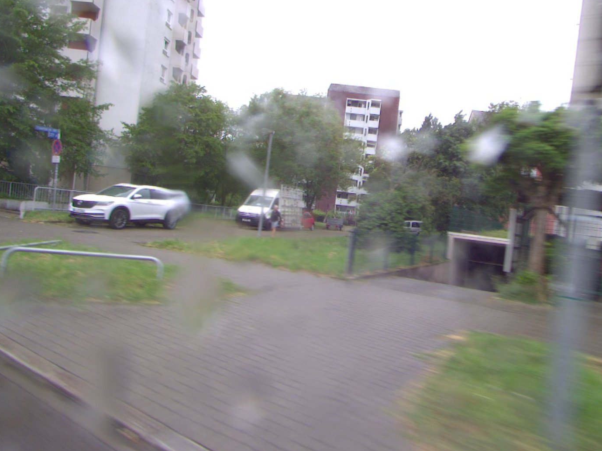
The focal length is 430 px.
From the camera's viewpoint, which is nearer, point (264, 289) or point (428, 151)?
point (264, 289)

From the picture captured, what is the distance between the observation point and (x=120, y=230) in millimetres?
17130

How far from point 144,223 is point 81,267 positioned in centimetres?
1165

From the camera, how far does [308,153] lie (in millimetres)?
32045

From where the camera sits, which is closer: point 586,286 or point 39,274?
point 586,286

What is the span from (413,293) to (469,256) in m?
14.5

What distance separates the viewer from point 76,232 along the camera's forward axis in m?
14.7

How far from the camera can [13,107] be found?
24.0m

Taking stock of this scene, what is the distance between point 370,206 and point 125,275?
13920 mm

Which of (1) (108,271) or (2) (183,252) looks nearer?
(1) (108,271)

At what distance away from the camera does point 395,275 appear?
485 inches

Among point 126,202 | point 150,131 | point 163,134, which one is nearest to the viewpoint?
point 126,202

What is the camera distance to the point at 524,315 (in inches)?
286

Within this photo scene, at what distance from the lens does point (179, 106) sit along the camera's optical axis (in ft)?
126

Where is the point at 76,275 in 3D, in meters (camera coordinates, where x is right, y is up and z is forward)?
(-3.23, -0.70, 6.65)

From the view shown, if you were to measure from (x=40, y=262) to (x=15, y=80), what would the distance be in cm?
2179

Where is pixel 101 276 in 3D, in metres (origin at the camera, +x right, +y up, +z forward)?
(-2.90, -0.72, 6.69)

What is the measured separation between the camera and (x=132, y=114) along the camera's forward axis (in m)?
40.6

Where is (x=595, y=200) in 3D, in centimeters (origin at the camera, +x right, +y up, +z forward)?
(195, 16, 267)

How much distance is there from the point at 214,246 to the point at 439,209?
29.9m

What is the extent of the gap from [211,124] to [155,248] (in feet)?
93.9

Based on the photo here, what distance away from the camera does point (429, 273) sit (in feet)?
51.7

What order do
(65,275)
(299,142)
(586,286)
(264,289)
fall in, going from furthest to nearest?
(299,142), (264,289), (65,275), (586,286)
